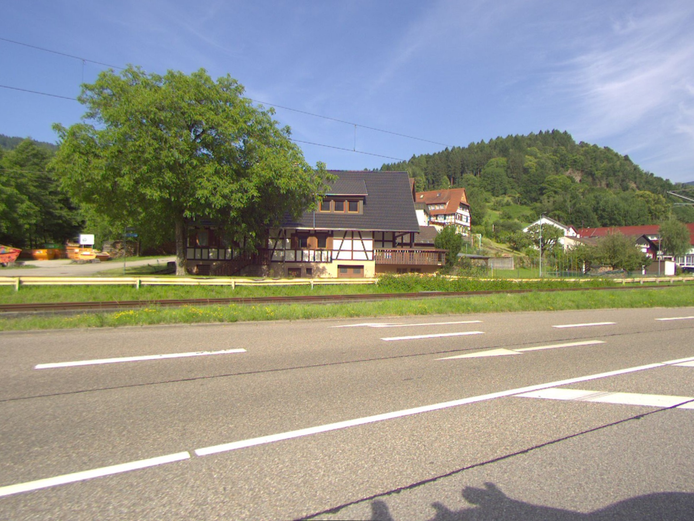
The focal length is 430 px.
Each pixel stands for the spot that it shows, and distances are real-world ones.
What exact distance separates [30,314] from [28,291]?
7.14 m

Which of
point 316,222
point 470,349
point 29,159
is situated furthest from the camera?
point 29,159

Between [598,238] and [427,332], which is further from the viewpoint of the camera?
[598,238]

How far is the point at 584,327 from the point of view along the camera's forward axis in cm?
1111

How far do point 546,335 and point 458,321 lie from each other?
2.31 meters

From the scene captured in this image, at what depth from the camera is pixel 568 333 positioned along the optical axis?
999cm

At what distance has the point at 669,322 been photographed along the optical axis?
12.7 metres

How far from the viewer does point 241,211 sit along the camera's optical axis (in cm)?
2920

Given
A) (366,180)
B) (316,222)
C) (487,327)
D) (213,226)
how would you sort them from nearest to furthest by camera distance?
(487,327) < (213,226) < (316,222) < (366,180)

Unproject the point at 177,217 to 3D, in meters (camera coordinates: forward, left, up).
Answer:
(26.73, 10.72, 2.63)

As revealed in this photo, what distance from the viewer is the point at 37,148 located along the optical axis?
64184 mm

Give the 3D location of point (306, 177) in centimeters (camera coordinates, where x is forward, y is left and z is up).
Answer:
(2774, 270, 517)

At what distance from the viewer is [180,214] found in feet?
89.1

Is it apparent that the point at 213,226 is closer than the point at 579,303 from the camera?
No

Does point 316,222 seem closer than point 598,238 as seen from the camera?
Yes

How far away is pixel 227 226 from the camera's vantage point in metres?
27.7

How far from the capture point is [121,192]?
27.3 m

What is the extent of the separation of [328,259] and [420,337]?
997 inches

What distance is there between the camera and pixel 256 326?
30.7 ft

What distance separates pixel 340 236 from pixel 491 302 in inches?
795

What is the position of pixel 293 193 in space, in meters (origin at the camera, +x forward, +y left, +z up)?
(25.72, 3.23, 3.89)

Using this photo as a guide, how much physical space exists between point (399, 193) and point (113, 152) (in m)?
21.5

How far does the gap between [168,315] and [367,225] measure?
80.9ft
